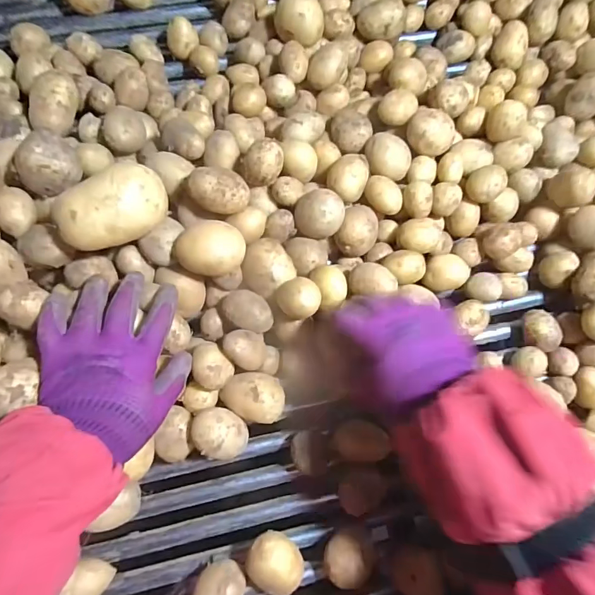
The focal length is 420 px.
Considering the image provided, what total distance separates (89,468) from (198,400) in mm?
131

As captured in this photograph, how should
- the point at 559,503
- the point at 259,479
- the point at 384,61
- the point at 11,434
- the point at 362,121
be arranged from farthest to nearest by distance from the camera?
the point at 384,61 > the point at 362,121 > the point at 259,479 > the point at 11,434 > the point at 559,503

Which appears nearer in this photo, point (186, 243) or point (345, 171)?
point (186, 243)

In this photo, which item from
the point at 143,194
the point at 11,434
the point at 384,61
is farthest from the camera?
the point at 384,61

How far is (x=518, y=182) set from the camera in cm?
50.0

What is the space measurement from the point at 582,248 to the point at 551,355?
0.129 metres

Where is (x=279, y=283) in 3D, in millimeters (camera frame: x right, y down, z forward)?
(-18, -14, 428)

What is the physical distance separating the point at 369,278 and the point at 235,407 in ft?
0.602

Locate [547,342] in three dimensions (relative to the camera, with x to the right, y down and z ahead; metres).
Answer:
(0.270, 0.049, 0.460)

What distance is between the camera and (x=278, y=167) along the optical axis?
0.437 meters

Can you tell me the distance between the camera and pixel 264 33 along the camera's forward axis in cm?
55.8

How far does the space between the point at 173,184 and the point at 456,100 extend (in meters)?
0.337

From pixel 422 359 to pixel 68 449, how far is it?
25.9 cm

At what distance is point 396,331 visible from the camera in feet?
1.092

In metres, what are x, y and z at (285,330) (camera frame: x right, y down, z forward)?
(-0.012, 0.033, 0.434)

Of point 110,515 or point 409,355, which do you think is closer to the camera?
point 409,355

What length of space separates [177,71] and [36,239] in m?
0.314

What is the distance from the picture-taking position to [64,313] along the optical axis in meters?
0.369

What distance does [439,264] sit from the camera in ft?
1.531

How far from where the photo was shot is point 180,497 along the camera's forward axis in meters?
0.422

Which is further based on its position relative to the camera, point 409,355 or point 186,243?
point 186,243

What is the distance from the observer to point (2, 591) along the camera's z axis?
246mm

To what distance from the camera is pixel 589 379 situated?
1.467 feet
